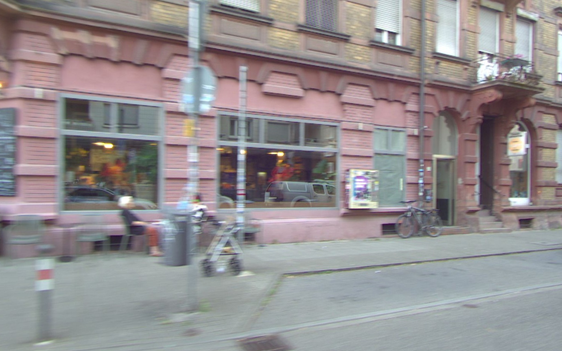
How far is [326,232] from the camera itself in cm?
1065

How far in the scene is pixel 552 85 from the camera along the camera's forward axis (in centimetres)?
1601

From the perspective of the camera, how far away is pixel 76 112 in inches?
500

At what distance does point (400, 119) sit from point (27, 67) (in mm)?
9624

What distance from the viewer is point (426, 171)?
40.9 feet

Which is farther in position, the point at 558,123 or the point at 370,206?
the point at 558,123

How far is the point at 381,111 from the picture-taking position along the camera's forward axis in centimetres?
1184

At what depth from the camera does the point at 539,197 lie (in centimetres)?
1529

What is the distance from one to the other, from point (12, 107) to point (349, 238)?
316 inches

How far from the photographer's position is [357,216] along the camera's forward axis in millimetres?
11225

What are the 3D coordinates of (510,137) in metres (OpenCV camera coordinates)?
(7.67, -1.22, 13.86)

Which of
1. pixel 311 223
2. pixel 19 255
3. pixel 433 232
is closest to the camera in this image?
pixel 19 255

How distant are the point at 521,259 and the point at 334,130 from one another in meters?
5.20

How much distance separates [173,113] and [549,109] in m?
14.4

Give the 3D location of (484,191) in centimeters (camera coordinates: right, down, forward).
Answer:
(715, 56, 1449)

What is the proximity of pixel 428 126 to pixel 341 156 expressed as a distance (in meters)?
3.30

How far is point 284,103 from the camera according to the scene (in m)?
10.3

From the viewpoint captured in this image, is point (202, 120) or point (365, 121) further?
point (365, 121)

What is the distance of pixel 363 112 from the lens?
450 inches

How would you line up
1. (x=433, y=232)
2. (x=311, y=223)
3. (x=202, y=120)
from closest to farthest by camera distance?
(x=202, y=120)
(x=311, y=223)
(x=433, y=232)

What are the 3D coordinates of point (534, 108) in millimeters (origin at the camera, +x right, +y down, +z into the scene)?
(9245, -2341, 15201)

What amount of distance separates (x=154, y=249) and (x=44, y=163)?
8.55ft

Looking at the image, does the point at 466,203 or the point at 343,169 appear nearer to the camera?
the point at 343,169
